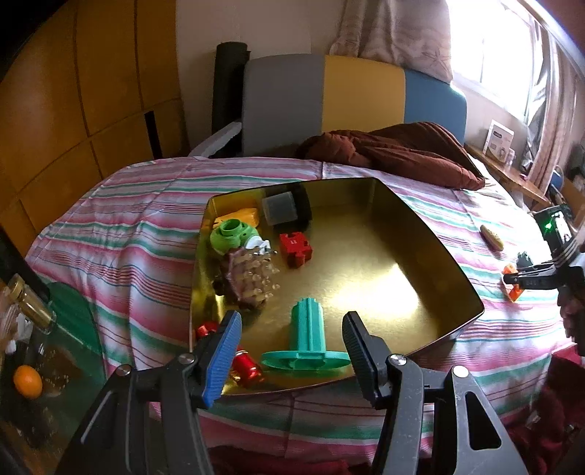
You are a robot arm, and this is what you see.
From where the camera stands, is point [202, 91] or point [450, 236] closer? point [450, 236]
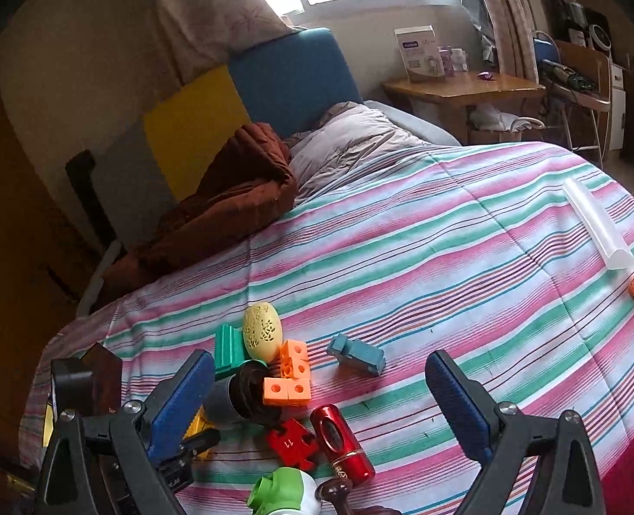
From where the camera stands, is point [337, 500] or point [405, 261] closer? point [337, 500]
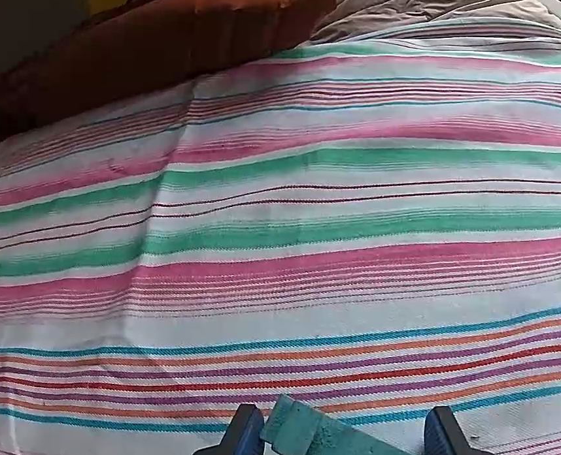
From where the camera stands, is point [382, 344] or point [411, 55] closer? point [382, 344]
